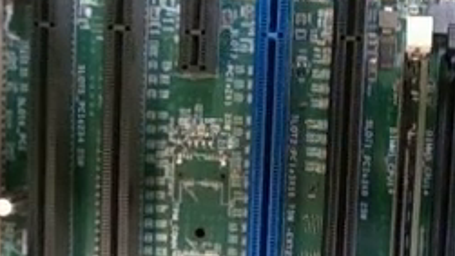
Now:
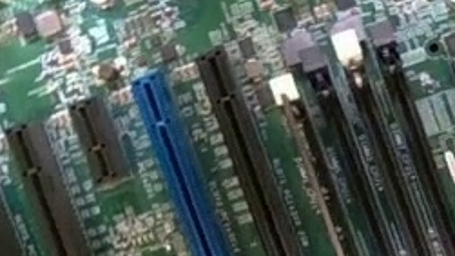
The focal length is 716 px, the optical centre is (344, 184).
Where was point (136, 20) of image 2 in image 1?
out of view
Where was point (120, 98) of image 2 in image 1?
out of view
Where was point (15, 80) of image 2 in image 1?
out of view
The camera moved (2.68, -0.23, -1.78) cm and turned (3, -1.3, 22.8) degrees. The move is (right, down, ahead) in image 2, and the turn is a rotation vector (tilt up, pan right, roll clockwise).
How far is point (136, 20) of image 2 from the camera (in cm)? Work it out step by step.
In image 1: out of view, so can't triangulate
Depth: about 21.6 cm
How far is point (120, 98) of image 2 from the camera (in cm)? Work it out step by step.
In image 1: out of view, so can't triangulate
Depth: about 21.7 cm
